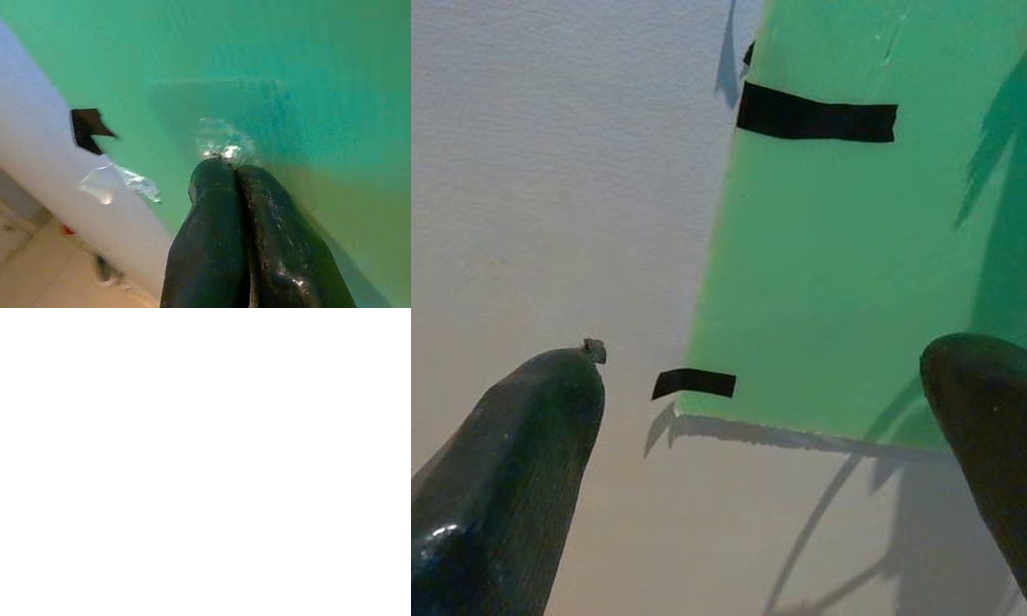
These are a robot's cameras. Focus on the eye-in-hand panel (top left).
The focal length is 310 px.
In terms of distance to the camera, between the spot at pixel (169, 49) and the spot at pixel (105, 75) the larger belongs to the spot at pixel (105, 75).
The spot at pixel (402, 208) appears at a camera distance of 3.0 in.
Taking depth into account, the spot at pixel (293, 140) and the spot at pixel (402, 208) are 1.3 in apart.
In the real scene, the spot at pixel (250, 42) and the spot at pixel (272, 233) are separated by 1.7 in, point to point.
